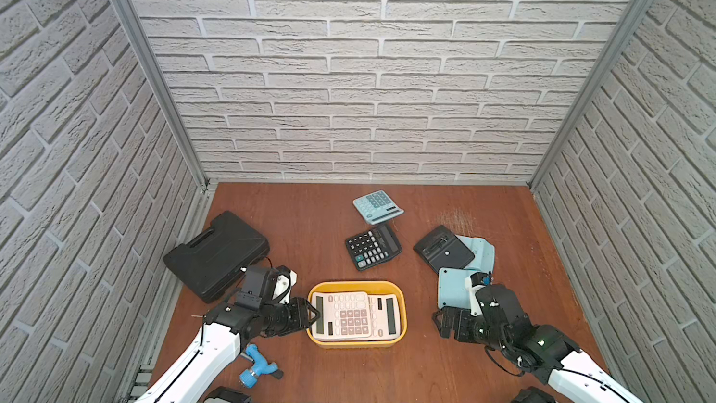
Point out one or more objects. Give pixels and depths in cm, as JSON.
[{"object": "black calculator face up", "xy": [372, 246], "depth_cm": 103.6}, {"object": "small teal calculator", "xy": [377, 207], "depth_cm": 113.7}, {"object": "large black case", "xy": [203, 260], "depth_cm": 96.5}]
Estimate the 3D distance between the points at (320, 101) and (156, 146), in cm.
48.4
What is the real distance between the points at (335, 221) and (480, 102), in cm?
56.8
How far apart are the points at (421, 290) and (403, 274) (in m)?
0.070
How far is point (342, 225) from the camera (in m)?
1.119
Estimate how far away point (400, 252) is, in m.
1.013
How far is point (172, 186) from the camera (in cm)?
107.6
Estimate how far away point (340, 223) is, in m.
1.122
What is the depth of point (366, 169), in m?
1.231
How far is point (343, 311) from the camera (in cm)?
87.3
